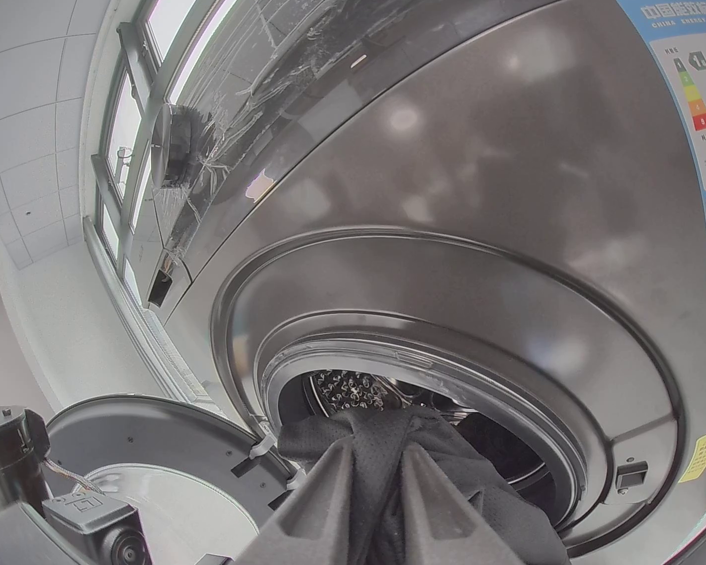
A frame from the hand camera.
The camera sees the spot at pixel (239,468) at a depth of 273 mm.
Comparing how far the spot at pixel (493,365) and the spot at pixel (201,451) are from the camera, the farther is the spot at pixel (201,451).
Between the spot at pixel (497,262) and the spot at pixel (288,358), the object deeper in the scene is the spot at pixel (288,358).
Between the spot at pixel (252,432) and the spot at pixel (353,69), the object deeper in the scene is the spot at pixel (252,432).
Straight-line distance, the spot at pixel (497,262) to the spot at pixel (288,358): 164 mm.
